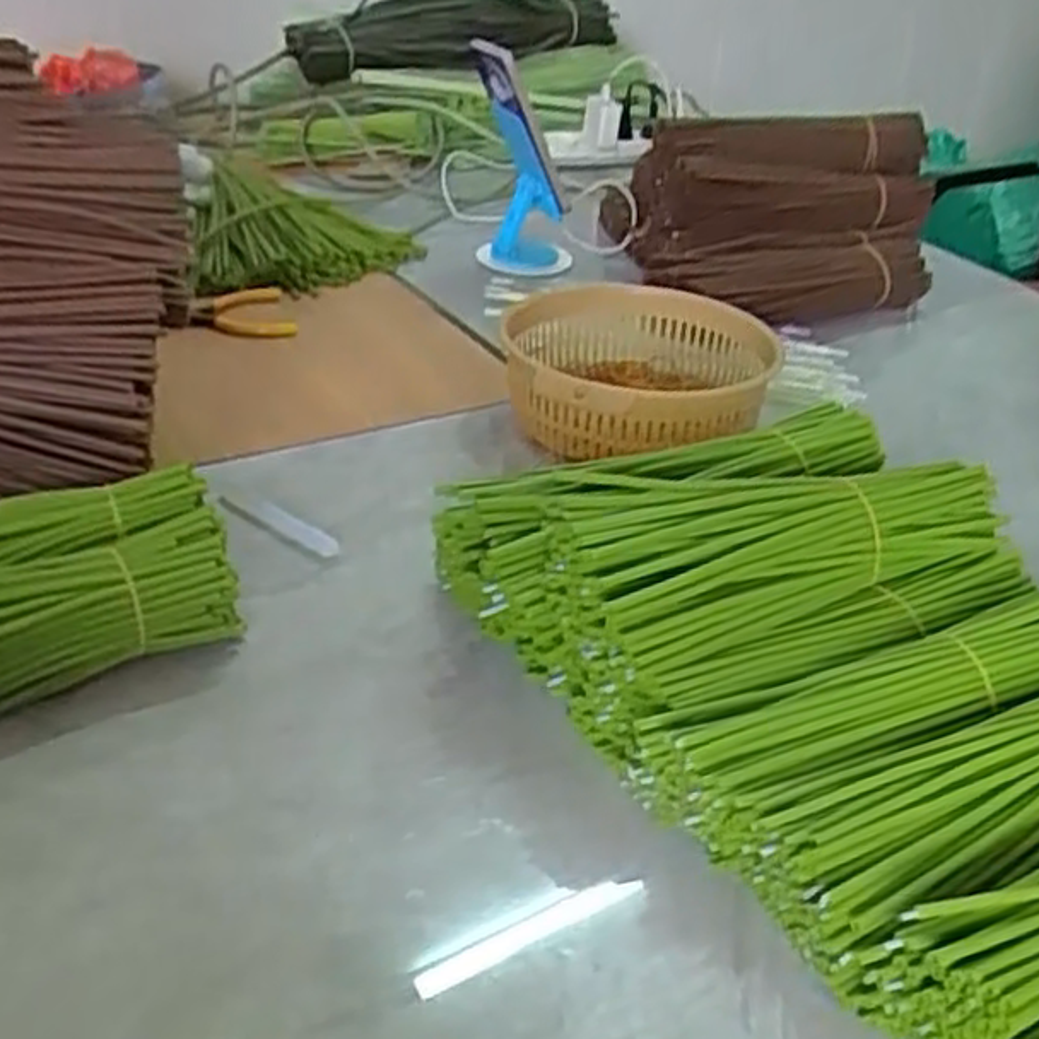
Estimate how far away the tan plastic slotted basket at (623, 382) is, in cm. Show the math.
Endpoints: (508, 384), (781, 345)
True size ~ 21.4 cm
Size in pixels = sqrt((781 - 508)**2 + (384 - 345)**2) = 276 px
Focal length ~ 1170 px
Distance = focal length * true size / size in pixels = 1170 * 21.4 / 276 = 90.7 cm
